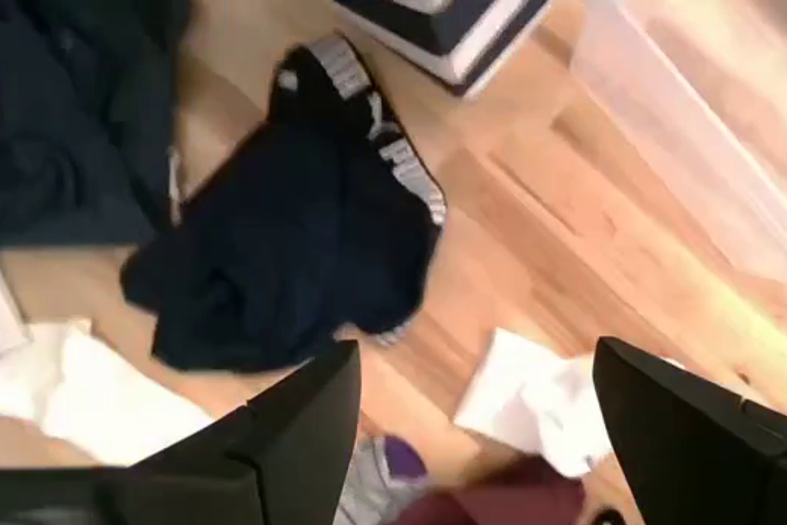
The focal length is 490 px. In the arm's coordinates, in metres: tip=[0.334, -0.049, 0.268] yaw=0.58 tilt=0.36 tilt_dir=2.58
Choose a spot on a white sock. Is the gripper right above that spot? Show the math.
White sock: pixel (551, 401)
Going straight down, the gripper lands at: (506, 286)
Gap right in the image ~ 0.035 m
Gap up in the image ~ -0.086 m
Image right, in the arm's axes = (cos(yaw), sin(yaw)) = (cos(0.58), sin(0.58)) = (0.836, 0.548)
Image up, in the arm's axes = (-sin(yaw), cos(yaw)) = (-0.548, 0.836)
Move = gap right * image right + gap up * image up = 0.035 * (0.836, 0.548) + (-0.086) * (-0.548, 0.836) = (0.076, -0.053) m
New position = tip + move = (0.334, -0.049) + (0.076, -0.053) = (0.410, -0.102) m
Distance to move = sqrt(0.076**2 + (-0.053)**2) = 0.093 m
Lined up (within 0.02 m)? 0.093 >= 0.02, so no
